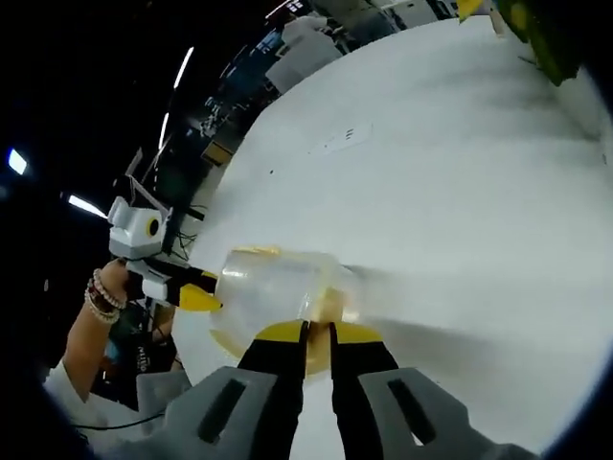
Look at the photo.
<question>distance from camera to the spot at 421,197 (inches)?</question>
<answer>7.2 inches</answer>
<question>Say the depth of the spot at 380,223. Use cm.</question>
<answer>20.6 centimeters</answer>
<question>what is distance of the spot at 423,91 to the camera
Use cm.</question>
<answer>23.1 centimeters</answer>
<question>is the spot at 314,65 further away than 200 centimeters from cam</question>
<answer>no</answer>
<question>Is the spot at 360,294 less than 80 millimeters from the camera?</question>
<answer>no</answer>
